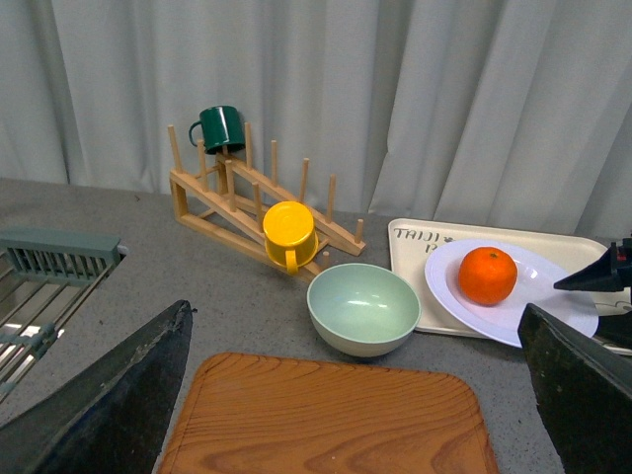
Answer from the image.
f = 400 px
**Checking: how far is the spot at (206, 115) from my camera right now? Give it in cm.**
67.7 cm from the camera.

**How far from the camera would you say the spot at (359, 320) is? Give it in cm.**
About 51.3 cm from the camera.

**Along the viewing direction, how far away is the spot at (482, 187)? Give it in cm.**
It's about 70.5 cm away.

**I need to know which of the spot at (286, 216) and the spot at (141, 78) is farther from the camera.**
The more distant is the spot at (141, 78).

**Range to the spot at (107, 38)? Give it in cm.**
63.6 cm.

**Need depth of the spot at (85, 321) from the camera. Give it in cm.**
49.8 cm, roughly.

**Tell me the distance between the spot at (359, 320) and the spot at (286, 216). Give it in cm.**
approx 16.5 cm

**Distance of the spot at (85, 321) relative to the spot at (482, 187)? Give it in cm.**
Just about 65.9 cm.

